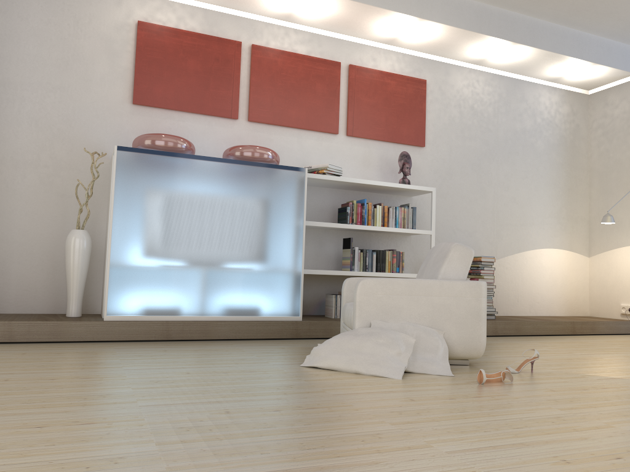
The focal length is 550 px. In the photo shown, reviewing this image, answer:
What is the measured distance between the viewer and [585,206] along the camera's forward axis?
24.1ft

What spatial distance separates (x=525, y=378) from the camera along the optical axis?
10.9 feet

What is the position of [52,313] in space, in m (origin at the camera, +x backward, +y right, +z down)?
(-4.73, -2.28, 0.67)

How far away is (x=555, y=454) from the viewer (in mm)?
1851

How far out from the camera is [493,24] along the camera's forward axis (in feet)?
19.5

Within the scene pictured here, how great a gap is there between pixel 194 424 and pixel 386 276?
12.1ft

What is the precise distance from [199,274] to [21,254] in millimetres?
1545

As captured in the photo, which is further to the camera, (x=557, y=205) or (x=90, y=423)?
(x=557, y=205)

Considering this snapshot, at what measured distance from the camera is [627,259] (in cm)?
680

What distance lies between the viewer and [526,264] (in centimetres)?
688

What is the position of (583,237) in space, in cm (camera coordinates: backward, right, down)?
(-730, 359, 2)

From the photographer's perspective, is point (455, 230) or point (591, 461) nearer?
point (591, 461)

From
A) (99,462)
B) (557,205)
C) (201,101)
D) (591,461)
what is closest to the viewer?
(99,462)

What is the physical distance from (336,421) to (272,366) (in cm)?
129

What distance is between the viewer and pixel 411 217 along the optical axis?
5.77 m

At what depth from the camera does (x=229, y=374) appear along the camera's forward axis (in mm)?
3088

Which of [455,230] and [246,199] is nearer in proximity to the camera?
[246,199]

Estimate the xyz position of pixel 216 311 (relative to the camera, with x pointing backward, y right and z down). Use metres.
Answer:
(-4.62, -0.83, 0.64)

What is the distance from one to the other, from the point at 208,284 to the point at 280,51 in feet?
8.56

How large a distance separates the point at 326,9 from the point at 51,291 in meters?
3.72

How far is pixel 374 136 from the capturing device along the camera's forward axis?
6059 millimetres

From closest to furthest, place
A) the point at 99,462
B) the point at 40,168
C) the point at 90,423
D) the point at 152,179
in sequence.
the point at 99,462 < the point at 90,423 < the point at 152,179 < the point at 40,168

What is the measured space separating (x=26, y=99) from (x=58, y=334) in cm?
211
